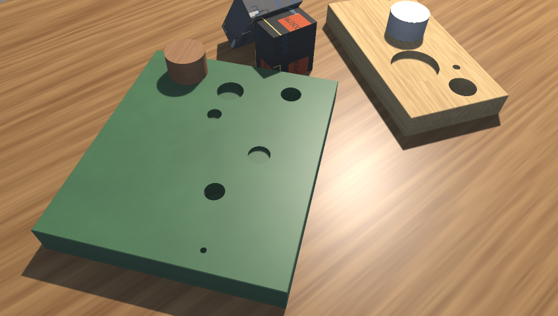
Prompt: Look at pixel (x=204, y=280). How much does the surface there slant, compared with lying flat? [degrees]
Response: 90

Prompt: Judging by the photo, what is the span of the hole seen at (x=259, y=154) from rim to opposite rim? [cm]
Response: 1.8

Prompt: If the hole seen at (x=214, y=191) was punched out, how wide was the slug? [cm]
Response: 1.6

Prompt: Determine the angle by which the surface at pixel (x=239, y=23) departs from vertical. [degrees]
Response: 0

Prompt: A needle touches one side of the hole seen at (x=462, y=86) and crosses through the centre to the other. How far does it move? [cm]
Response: 2.6

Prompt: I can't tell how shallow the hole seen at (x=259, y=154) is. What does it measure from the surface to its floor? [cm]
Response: 0.3

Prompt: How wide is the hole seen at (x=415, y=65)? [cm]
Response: 4.8

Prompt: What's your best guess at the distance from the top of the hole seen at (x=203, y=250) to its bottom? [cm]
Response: 0.4

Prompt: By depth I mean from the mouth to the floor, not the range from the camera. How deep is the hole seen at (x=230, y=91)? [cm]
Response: 0.8

